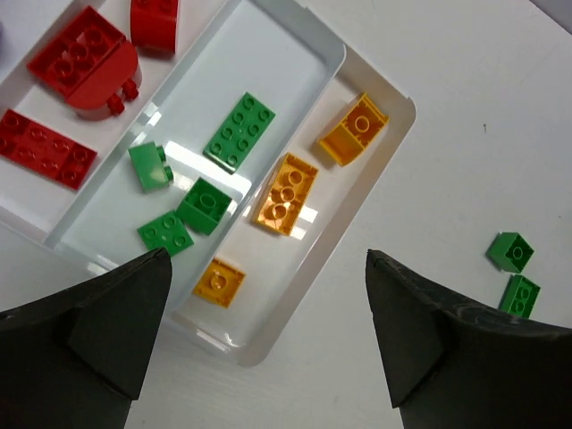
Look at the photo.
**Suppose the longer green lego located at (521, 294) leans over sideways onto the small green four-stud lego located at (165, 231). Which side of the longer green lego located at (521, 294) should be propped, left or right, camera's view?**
left

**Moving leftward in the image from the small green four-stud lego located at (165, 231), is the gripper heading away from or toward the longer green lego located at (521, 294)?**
away from

